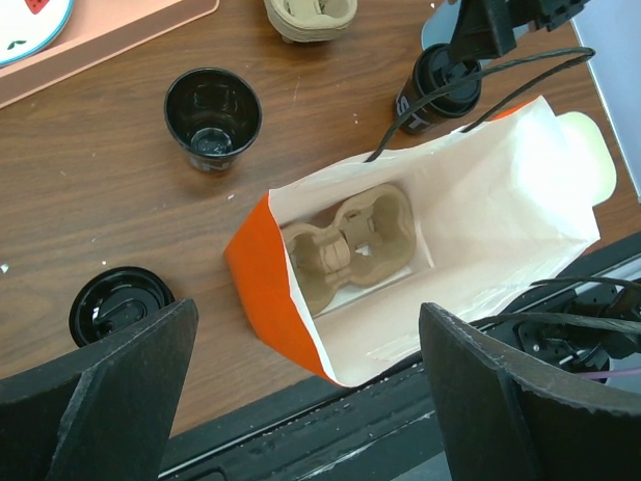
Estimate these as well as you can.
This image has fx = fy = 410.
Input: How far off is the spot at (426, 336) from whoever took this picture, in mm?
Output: Depth: 138 mm.
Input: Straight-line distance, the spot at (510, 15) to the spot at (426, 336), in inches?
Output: Roughly 13.2 in in a straight line.
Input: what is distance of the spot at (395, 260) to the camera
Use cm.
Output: 48.4 cm from the camera.
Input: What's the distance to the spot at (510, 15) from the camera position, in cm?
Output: Looks like 34.6 cm.
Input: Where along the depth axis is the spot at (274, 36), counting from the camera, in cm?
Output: Roughly 51.9 cm.
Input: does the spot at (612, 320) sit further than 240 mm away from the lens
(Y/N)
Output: Y
